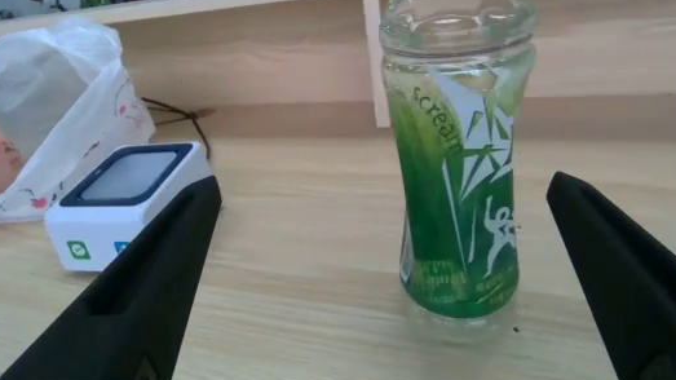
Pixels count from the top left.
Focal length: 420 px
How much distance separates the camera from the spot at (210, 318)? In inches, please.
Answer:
around 11.8 inches
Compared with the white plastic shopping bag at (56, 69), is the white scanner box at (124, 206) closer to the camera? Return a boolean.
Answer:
true
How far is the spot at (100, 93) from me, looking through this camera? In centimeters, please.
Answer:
around 47.7 centimeters
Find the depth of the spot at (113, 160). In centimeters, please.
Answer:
around 39.9 centimeters
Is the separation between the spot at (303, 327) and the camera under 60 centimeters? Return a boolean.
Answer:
true
